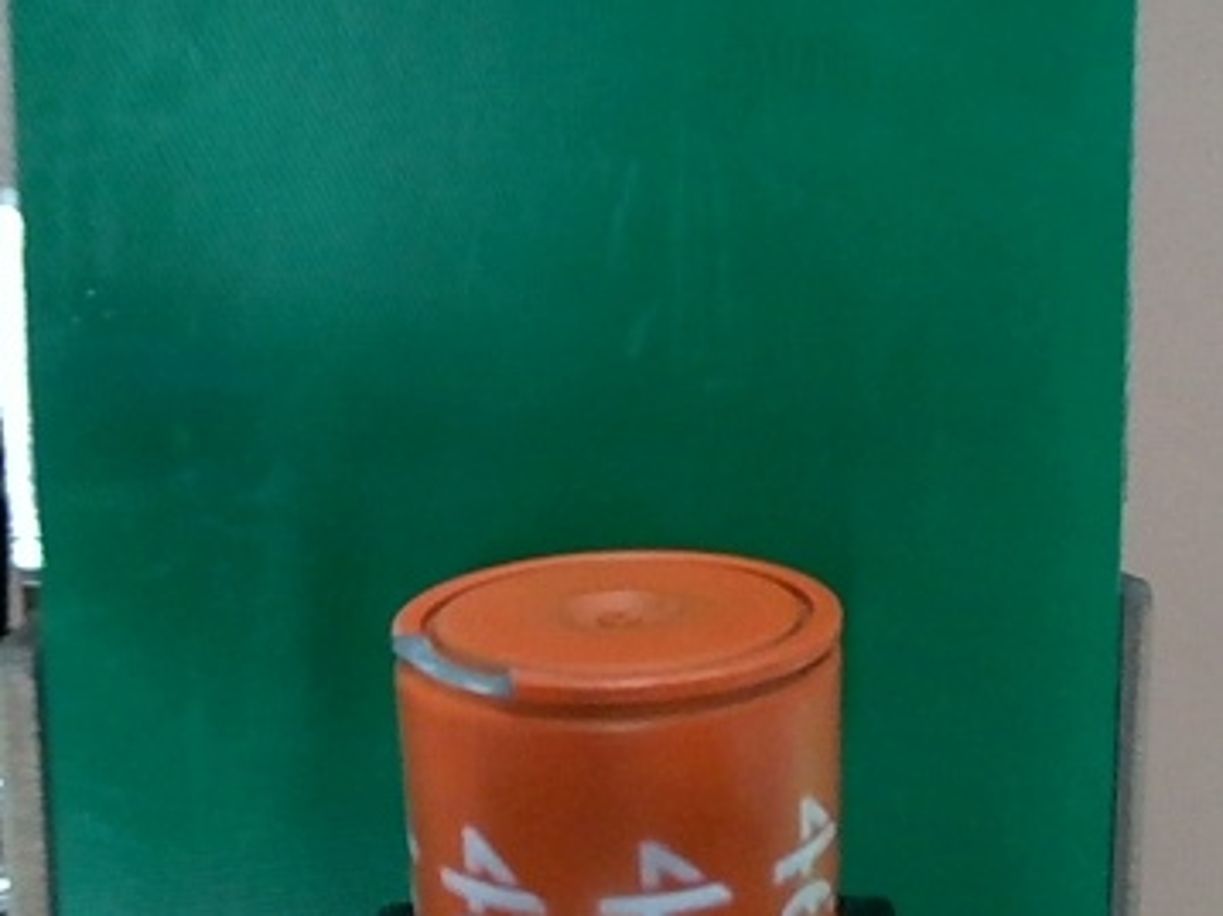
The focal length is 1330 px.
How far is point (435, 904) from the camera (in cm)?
12.9
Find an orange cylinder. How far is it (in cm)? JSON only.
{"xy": [616, 716], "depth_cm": 11.8}
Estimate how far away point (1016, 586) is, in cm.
19.4
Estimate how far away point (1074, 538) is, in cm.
19.5
